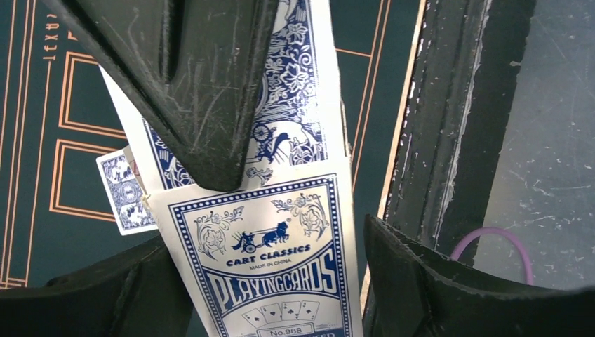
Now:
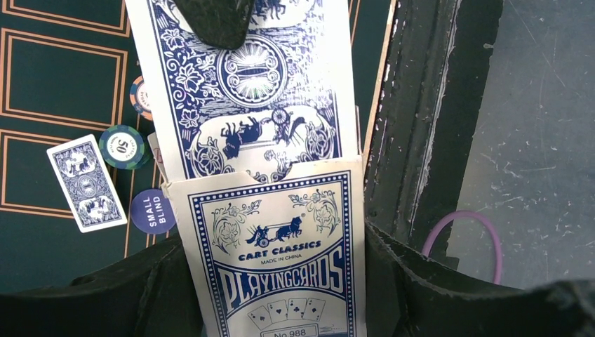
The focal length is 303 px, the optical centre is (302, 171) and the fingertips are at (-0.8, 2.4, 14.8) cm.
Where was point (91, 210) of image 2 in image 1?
[131, 215]
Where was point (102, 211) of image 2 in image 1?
[140, 216]
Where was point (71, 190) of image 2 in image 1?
[114, 195]
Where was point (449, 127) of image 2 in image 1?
[475, 143]
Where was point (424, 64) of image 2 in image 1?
[450, 82]
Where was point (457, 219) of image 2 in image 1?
[483, 236]
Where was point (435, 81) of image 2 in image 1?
[460, 98]
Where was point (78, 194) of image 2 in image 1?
[121, 199]
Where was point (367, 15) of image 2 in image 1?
[393, 36]
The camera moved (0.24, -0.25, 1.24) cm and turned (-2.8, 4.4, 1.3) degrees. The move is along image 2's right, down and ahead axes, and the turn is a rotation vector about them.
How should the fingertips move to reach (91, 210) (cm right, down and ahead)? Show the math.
In image 1: (131, 215)
Lens distortion: small, but there's too little parallax to triangulate reliably
Estimated depth ≈ 29.1 cm
Right of the camera ≈ -20.6 cm
Down from the camera ≈ 3.9 cm
From the fingertips = (right, down, depth) - fingertips = (-20.6, 3.9, 29.1) - (-0.8, 2.4, 14.8) = (-19.8, 1.5, 14.3) cm
Would closing now pinch that exact spot? no
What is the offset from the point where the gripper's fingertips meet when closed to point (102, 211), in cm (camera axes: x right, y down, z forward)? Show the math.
In image 1: (140, 216)
Lens distortion: small
Corrected for the turn = (140, 216) rotated by (2.8, -4.4, -1.3) degrees = (111, 207)
Shift in x = 111 - 102 = 9 px, too small to triangulate
Estimated depth ≈ 28.9 cm
Right of the camera ≈ -19.4 cm
Down from the camera ≈ 3.9 cm
From the fingertips = (right, down, depth) - fingertips = (-19.4, 3.9, 28.9) - (-0.8, 2.4, 14.8) = (-18.6, 1.5, 14.1) cm
Would closing now pinch that exact spot? no
